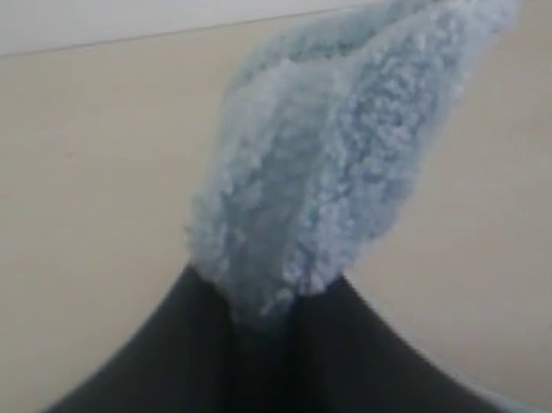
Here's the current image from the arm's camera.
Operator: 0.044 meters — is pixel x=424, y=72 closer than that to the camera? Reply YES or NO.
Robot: NO
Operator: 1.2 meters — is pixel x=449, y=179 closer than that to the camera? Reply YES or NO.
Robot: YES
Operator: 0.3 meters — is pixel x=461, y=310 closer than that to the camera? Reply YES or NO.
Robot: NO
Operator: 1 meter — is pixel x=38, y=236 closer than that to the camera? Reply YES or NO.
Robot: YES
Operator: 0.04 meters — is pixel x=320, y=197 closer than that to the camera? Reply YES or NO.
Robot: NO
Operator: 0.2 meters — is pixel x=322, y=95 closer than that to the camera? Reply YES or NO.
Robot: YES
